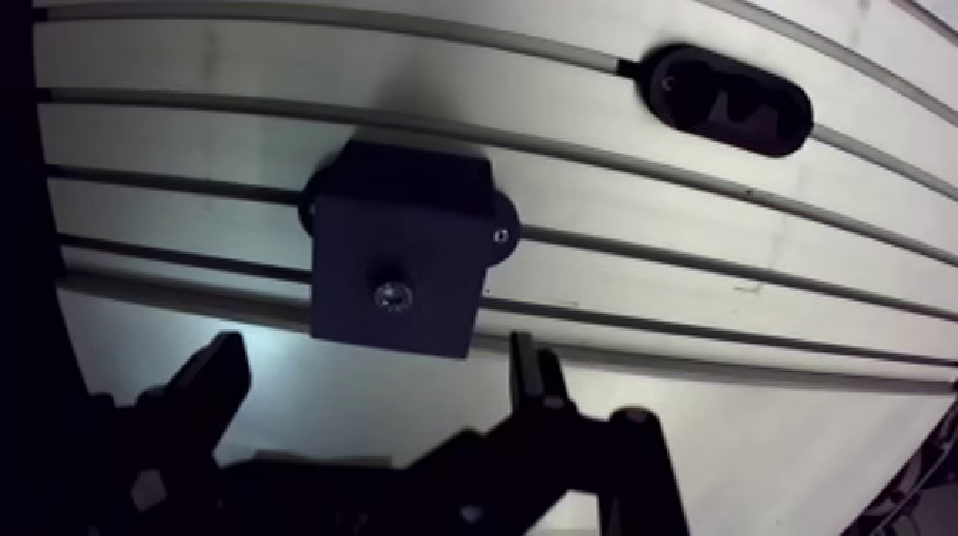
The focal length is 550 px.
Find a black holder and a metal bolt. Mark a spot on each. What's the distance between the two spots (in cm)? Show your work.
Black holder: pixel (407, 217), depth ≈ 21.6 cm
Metal bolt: pixel (394, 292), depth ≈ 22.9 cm
Difference across the image ≈ 3.1 cm
Depth difference = 22.9 - 21.6 = 1.3 cm
Total distance = √(difference across the image² + depth difference²) = √(3.1² + 1.3²) = 3.4 cm
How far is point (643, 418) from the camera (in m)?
0.119
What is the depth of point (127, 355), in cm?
32.7
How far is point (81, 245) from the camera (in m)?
0.296
